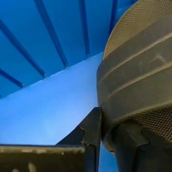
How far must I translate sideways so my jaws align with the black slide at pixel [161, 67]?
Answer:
It's 29 millimeters to the right.
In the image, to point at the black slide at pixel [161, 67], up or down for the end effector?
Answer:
That's a move up.
